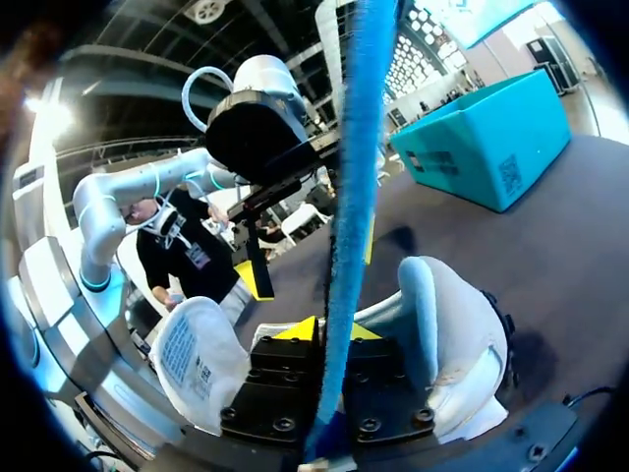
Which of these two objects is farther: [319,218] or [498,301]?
[319,218]

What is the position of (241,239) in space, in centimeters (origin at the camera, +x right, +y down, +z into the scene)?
(-8.0, -0.2, 17.9)

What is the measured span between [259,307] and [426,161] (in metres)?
0.54

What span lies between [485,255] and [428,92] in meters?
7.37

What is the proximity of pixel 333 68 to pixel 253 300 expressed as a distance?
292.19 inches

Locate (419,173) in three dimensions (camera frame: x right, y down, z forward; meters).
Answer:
(0.220, -0.166, 0.449)

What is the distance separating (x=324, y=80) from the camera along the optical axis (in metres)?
5.43

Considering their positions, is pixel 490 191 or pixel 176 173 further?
pixel 176 173

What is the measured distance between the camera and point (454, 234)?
25.0 cm

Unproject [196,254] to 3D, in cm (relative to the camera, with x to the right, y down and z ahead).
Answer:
(-68.0, 6.3, 90.9)

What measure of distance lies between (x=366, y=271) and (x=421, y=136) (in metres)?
0.26

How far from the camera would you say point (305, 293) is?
0.42 metres

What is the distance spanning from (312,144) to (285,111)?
44 millimetres

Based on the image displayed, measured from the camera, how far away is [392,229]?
0.40 m

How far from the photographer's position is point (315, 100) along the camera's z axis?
6015mm

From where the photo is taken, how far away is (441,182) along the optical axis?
35.2 centimetres

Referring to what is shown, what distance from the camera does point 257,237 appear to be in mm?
186

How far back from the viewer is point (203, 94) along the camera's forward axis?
3677mm

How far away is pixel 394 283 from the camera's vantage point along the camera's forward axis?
262 millimetres

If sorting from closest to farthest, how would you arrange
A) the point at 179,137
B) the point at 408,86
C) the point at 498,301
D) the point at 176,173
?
the point at 498,301
the point at 176,173
the point at 179,137
the point at 408,86

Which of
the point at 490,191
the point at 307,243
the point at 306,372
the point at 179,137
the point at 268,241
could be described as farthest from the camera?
the point at 179,137

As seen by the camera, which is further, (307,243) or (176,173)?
(307,243)

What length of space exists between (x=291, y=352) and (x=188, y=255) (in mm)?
1072
